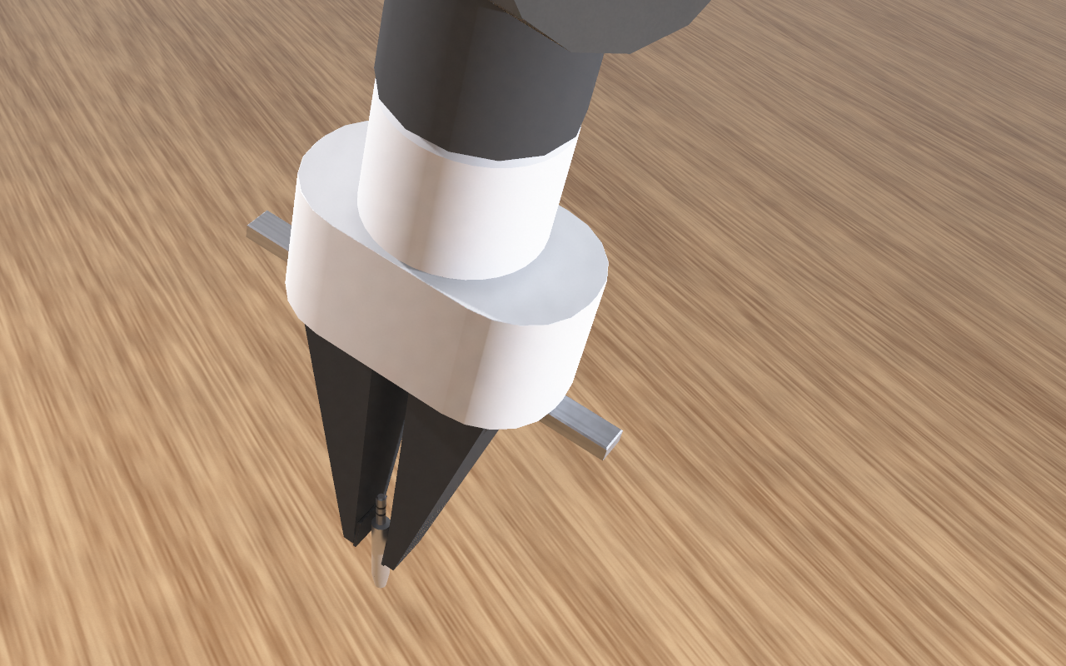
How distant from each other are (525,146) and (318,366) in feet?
0.423

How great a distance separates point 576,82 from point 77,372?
66.6cm

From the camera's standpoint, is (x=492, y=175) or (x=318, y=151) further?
(x=318, y=151)

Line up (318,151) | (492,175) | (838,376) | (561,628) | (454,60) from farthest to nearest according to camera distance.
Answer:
(838,376) → (561,628) → (318,151) → (492,175) → (454,60)

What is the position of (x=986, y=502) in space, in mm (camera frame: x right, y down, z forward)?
(328, 123, 1062)

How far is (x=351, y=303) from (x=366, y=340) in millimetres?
12

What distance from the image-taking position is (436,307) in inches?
15.44

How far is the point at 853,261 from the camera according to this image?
1.448m

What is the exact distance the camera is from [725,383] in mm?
1139

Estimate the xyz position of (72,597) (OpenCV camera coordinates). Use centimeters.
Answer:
(-23.4, 13.4, 74.7)

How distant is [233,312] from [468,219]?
716mm

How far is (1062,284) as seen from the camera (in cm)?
153.0

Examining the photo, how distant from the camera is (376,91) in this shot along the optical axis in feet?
1.217

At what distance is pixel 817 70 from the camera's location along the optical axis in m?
2.130

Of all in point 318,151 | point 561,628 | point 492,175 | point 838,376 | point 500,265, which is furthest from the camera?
point 838,376

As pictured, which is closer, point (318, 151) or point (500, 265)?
point (500, 265)

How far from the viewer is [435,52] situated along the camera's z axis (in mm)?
340

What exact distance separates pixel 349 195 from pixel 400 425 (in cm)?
11.1

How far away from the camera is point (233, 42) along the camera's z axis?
1622 mm

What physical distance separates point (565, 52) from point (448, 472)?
158 mm

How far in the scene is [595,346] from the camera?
1145 mm

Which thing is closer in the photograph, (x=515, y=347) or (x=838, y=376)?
(x=515, y=347)

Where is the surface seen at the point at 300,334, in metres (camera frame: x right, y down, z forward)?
(-0.167, 0.001, 1.053)
